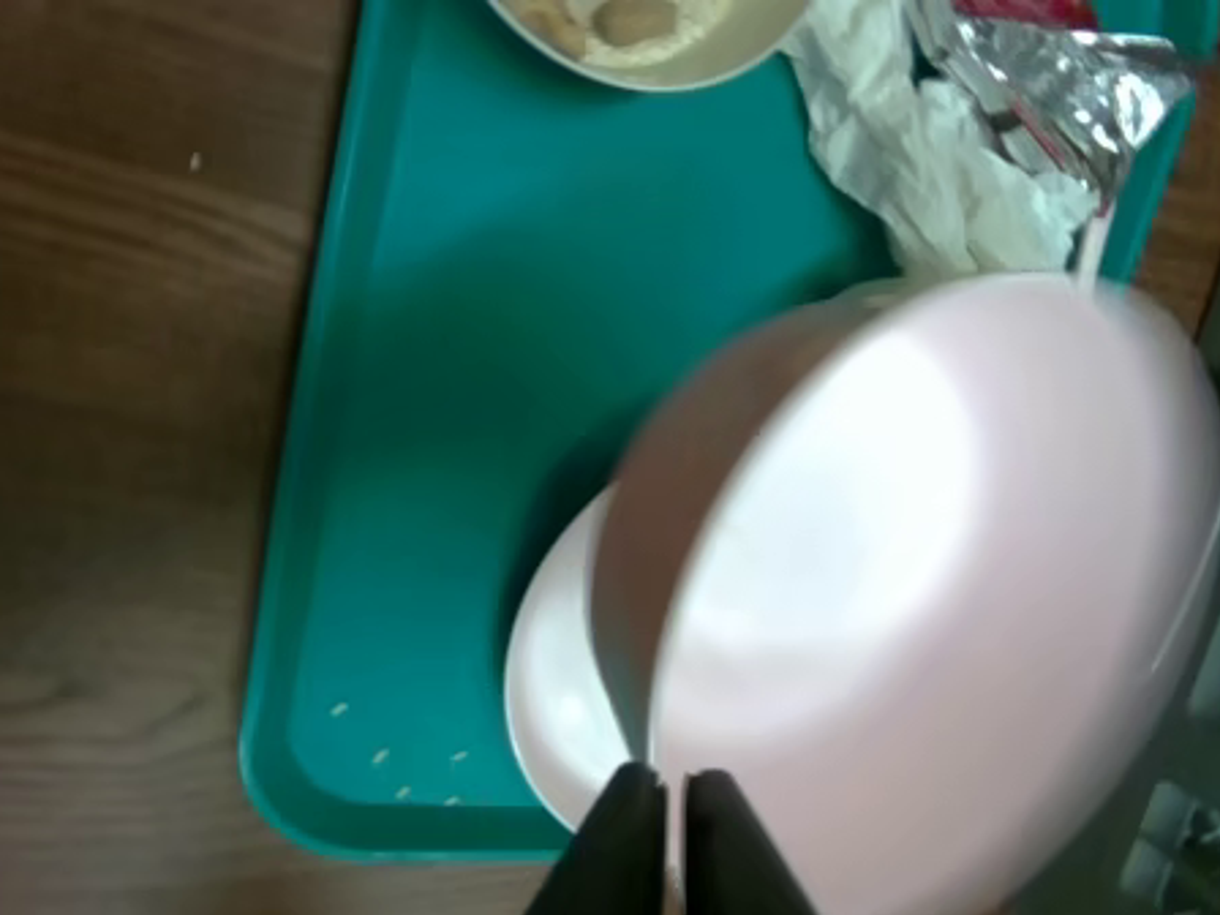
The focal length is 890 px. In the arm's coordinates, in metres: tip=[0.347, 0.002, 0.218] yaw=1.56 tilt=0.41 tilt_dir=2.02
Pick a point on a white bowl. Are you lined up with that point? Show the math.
White bowl: at (668, 72)
Going straight down, the gripper lands at: (432, 418)
Error right in the image ≈ 0.073 m
Error up in the image ≈ 0.107 m
Image right, in the arm's axes = (cos(yaw), sin(yaw)) = (cos(1.56), sin(1.56)) = (0.011, 1.000)
Image up, in the arm's axes = (-sin(yaw), cos(yaw)) = (-1.000, 0.011)
Move = error right · image right + error up · image up = 0.073 · (0.011, 1.000) + 0.107 · (-1.000, 0.011) = (-0.106, 0.074) m
Target = tip + move = (0.347, 0.002) + (-0.106, 0.074) = (0.241, 0.076) m
Length of the move = √((-0.106)² + 0.074²) = 0.129 m
Lined up (within 0.02 m)? 0.129 ≥ 0.02, so no
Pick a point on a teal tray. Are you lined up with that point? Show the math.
Teal tray: at (578, 227)
Going straight down, the gripper lands at: (432, 418)
Error right in the image ≈ 0.050 m
Error up in the image ≈ 0.062 m
Image right, in the arm's axes = (cos(yaw), sin(yaw)) = (cos(1.56), sin(1.56)) = (0.011, 1.000)
Image up, in the arm's axes = (-sin(yaw), cos(yaw)) = (-1.000, 0.011)
Move = error right · image right + error up · image up = 0.050 · (0.011, 1.000) + 0.062 · (-1.000, 0.011) = (-0.061, 0.051) m
Target = tip + move = (0.347, 0.002) + (-0.061, 0.051) = (0.286, 0.053) m
Length of the move = √((-0.061)² + 0.051²) = 0.080 m
Lined up (within 0.02 m)? 0.080 ≥ 0.02, so no
